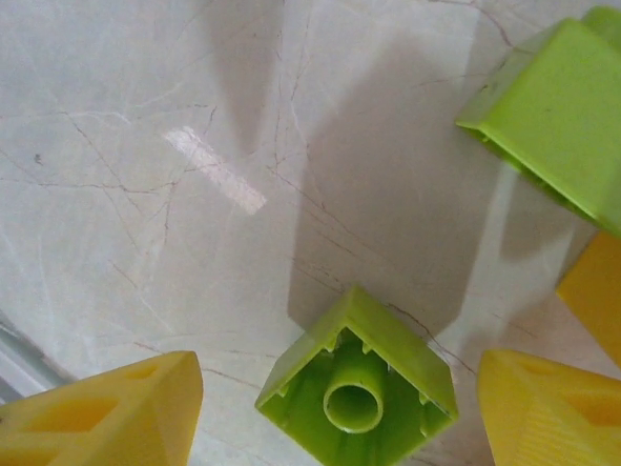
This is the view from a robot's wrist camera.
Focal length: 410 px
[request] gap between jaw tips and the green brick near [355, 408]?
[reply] 0.009 meters
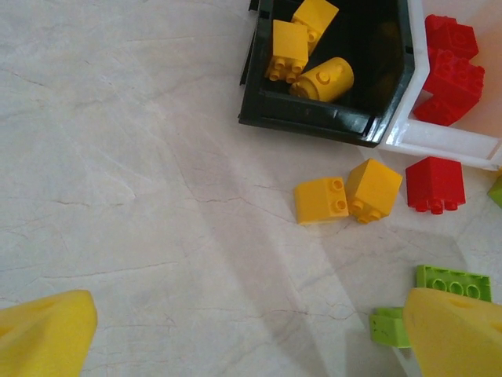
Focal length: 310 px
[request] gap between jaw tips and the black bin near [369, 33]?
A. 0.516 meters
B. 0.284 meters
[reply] B
